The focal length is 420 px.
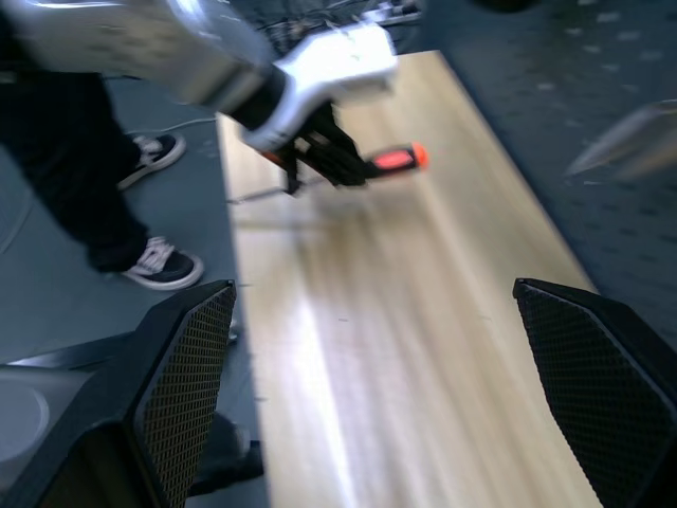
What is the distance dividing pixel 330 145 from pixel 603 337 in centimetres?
26.7

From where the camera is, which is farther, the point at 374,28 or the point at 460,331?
the point at 460,331

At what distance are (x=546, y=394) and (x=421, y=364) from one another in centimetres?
23.1

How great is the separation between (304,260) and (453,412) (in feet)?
0.556

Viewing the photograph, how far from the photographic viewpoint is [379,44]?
27.4cm

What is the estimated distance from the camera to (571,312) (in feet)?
0.266

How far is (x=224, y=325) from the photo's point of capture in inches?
3.81

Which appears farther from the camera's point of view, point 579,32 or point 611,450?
point 579,32

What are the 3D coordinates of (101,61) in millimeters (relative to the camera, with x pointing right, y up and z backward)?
(-126, 104, -226)

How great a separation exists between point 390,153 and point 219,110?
144 mm

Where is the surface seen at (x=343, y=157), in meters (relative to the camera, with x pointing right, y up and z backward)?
(0.008, 0.074, -0.324)

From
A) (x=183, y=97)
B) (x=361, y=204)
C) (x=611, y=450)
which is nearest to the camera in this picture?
(x=611, y=450)

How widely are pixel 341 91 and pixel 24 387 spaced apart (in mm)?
310

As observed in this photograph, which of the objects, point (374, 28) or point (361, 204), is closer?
point (374, 28)

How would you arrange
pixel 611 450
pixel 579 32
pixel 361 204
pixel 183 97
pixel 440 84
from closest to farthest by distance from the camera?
pixel 611 450, pixel 183 97, pixel 579 32, pixel 361 204, pixel 440 84

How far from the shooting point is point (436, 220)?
39.3 cm

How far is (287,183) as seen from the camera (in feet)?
1.104

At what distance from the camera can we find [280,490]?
271 millimetres

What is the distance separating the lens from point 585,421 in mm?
76

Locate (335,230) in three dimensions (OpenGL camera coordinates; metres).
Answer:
(0.002, 0.021, -0.386)

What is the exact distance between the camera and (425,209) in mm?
401

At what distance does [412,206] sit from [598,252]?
15.9 cm

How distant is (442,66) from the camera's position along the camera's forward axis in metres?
0.531
